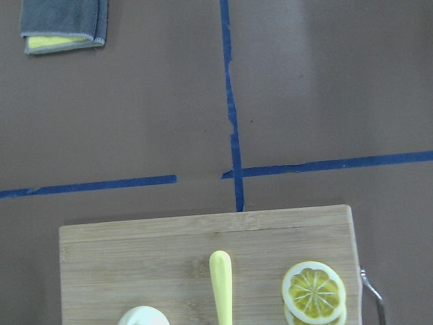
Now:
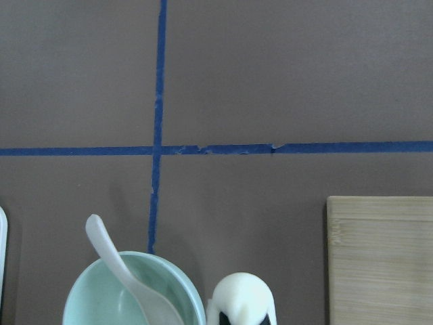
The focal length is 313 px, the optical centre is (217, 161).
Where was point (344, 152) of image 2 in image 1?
[77, 191]
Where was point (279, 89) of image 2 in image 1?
[34, 145]
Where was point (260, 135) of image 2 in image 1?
[23, 181]
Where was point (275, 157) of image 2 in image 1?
[33, 198]
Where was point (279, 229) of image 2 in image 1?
[37, 253]
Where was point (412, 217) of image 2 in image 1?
[107, 237]
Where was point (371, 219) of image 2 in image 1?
[83, 241]
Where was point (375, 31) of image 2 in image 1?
[95, 98]
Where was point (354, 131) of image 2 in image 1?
[82, 175]
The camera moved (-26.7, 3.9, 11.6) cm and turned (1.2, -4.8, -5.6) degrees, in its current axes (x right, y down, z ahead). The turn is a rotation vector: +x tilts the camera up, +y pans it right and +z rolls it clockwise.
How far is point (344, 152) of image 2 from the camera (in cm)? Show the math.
Match in image 1: (77, 191)
Lens distortion: small
Without the rotation = (77, 191) rotated by (-1.2, 4.8, 5.6) degrees = (105, 184)
Disparity in x = 105 − 344 = -239 px
Pixels from centre = 105 − 217 = -112 px
Depth = (focal length × move right − pixels from centre × move ahead) ÷ disparity = (313 × (-26.7) − (-112) × 11.6) ÷ (-239) = (-8357.1 − (-1299.2)) ÷ (-239) = -7057.9 ÷ (-239) = 29.5 cm
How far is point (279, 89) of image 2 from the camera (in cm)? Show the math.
Match in image 1: (34, 145)
Lens distortion: small
Without the rotation = (34, 145) rotated by (-1.2, 4.8, 5.6) degrees = (70, 136)
Disparity in x = 70 − 279 = -209 px
Pixels from centre = 70 − 217 = -147 px
Depth = (focal length × move right − pixels from centre × move ahead) ÷ disparity = (313 × (-26.7) − (-147) × 11.6) ÷ (-209) = (-8357.1 − (-1705.2)) ÷ (-209) = -6651.9 ÷ (-209) = 31.8 cm
